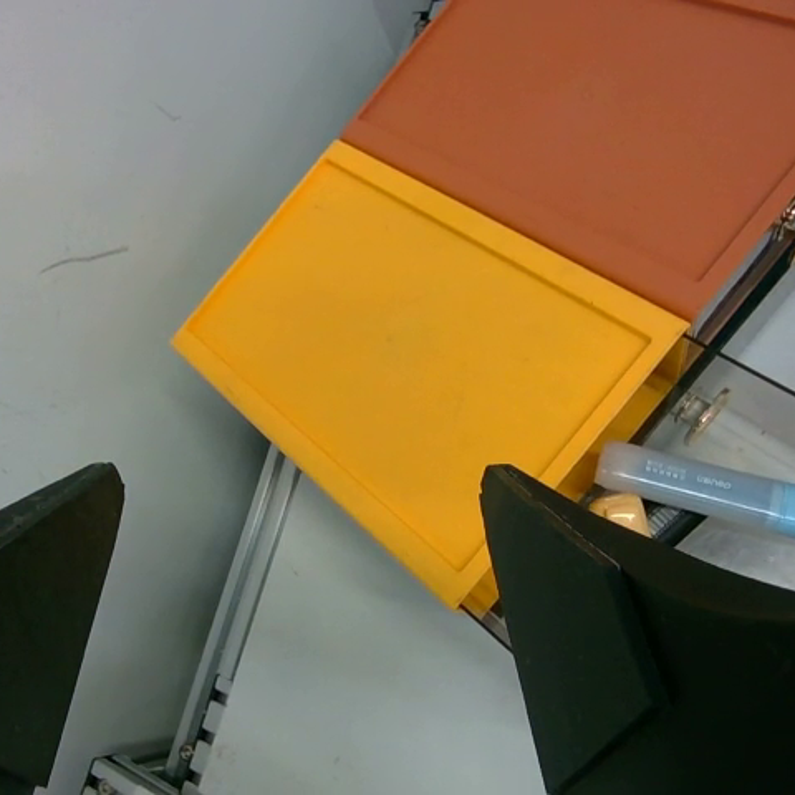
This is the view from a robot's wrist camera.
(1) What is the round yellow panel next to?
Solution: It's rectangular, and it's next to a reddish-brown panel.
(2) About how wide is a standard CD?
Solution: About 12 centimetres across.
(3) distance from camera to the light blue pen at (726, 494)? Roughly is fine. Spell it out.
Solution: Twenty-nine centimetres
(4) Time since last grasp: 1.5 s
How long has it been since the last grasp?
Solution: It has been 1.5 seconds since the last grasp.
(5) Which way should the end effector shift to line up with the light blue pen at (726, 494), left or right?
Solution: Right
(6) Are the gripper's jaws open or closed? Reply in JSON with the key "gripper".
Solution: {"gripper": "open"}
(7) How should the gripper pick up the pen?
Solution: Grip it gently around the middle of its barrel and lift it clear of the things around it.
